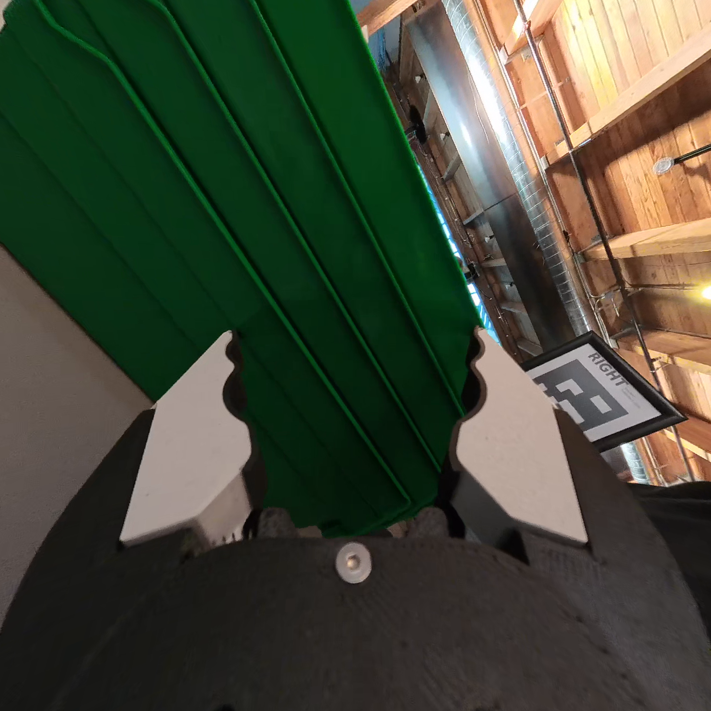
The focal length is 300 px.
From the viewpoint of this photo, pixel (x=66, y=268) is 0.141 meters away.
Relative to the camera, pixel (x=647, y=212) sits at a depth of 3.095 meters.
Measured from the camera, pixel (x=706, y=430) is 3.558 meters away.
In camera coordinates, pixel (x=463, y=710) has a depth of 0.036 meters.
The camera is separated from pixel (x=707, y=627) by 0.210 meters.
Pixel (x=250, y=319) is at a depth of 0.143 meters.
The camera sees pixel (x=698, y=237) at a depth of 2.341 meters.
